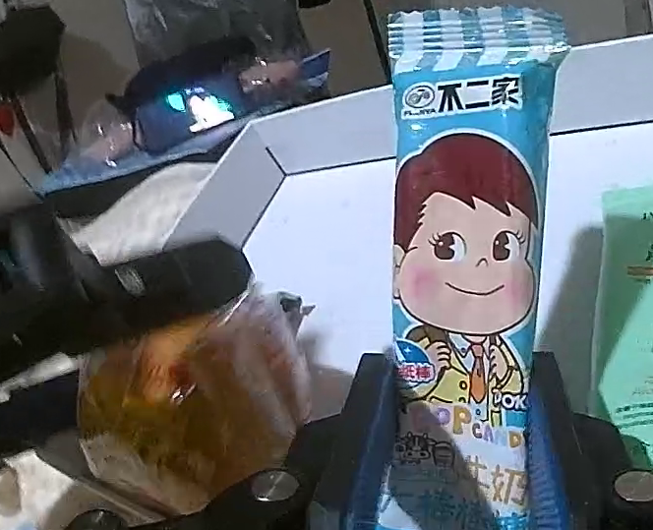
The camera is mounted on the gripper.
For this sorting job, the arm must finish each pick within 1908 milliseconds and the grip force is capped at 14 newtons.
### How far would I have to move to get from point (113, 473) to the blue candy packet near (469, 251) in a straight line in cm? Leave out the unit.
10.9

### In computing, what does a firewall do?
A firewall monitors network traffic and blocks or allows it according to security rules.

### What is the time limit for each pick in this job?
Each pick must be finished within 1908 milliseconds.

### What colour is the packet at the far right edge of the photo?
It is light green.

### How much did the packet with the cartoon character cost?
The photo doesn't show a price, so I can't tell what it cost.

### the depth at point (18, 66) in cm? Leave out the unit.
135.9

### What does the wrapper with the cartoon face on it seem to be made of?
It seems to be made of thin, flexible plastic film.

